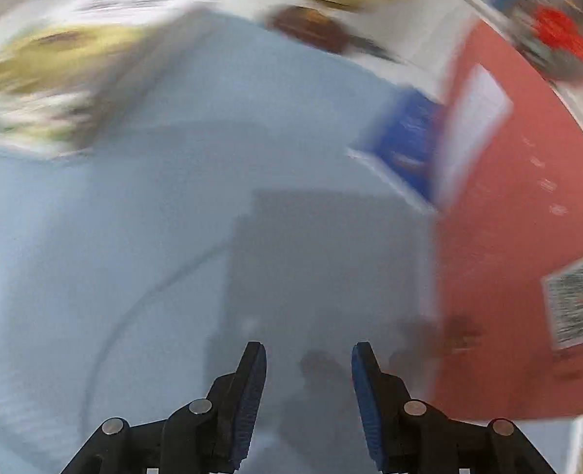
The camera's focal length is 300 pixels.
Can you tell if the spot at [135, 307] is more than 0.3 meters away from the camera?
no

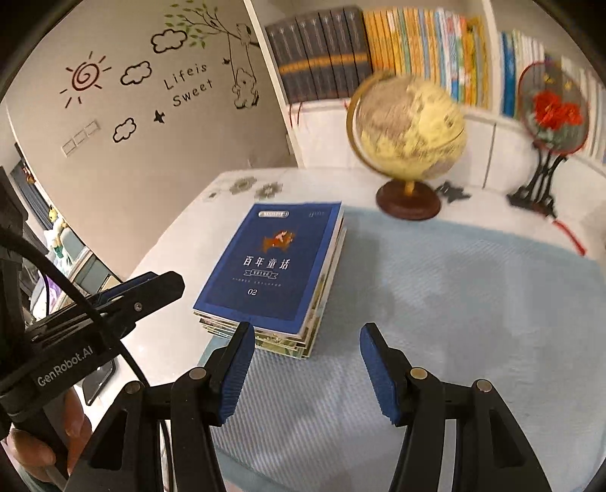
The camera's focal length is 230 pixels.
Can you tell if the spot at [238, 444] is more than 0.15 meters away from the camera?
yes

